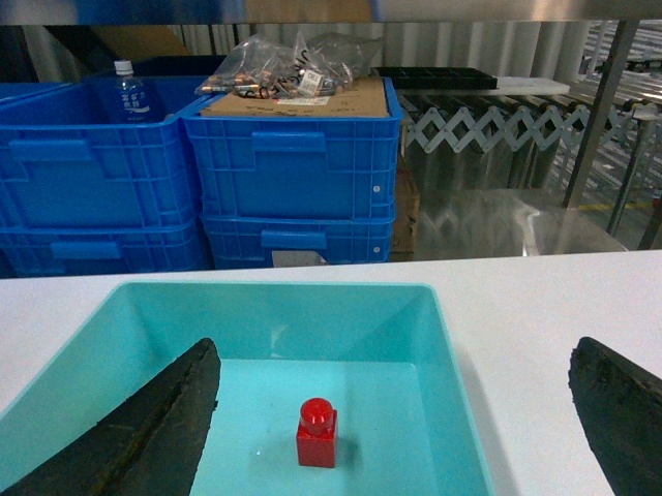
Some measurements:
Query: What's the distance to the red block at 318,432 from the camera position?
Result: Approximately 12.8 in
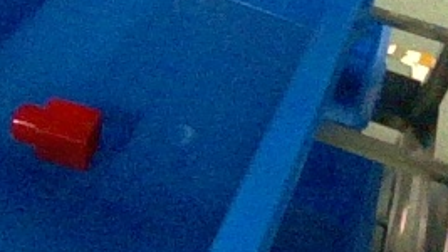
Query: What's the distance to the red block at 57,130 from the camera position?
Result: Approximately 17.7 in
